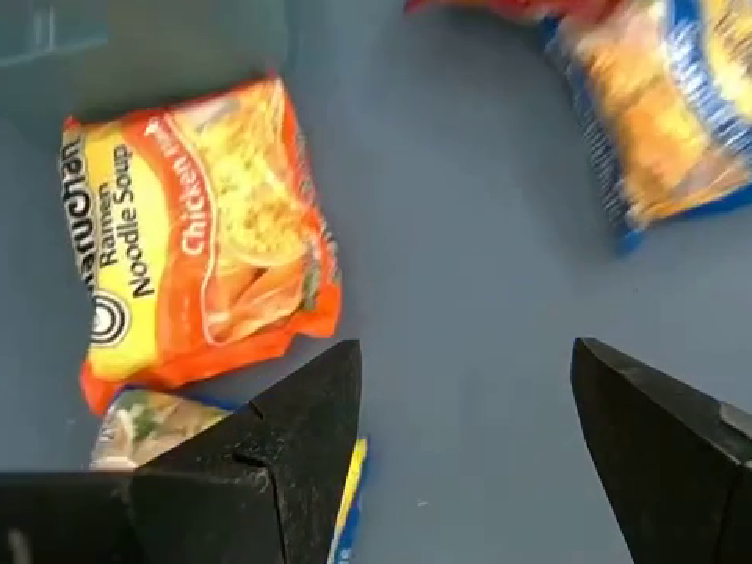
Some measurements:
Q: To put the orange chicken packet at (202, 242) on the opposite side of the yellow-and-blue soy sauce packet at (713, 122) in the camera's view, should it be moved right or left?
A: right
Q: If a robot sorting these two by position mixed up its rule and ordered them right-to-left instead of left-to-right, which comes first, the yellow-and-blue soy sauce packet at (713, 122) or the orange chicken packet at (202, 242)?
A: the yellow-and-blue soy sauce packet
